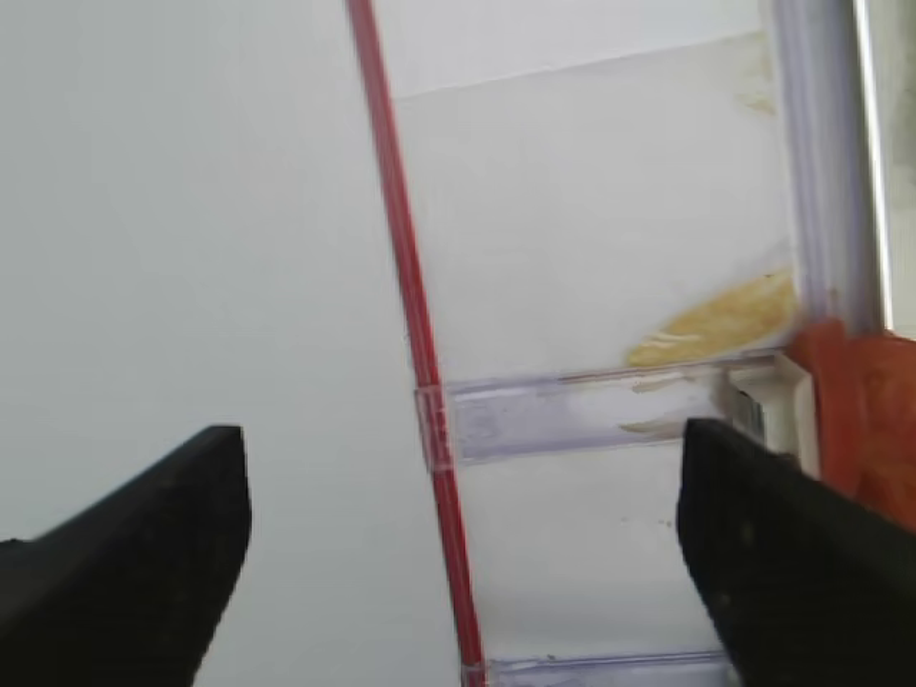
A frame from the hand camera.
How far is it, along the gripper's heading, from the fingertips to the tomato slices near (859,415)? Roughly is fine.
0.11 metres
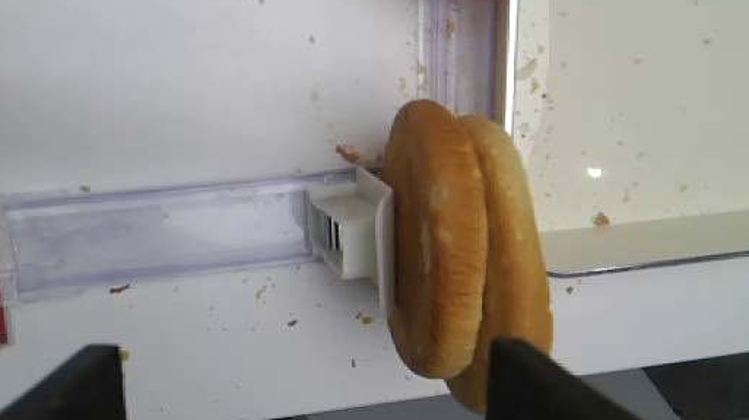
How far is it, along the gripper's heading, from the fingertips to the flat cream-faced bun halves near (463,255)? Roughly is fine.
0.07 metres
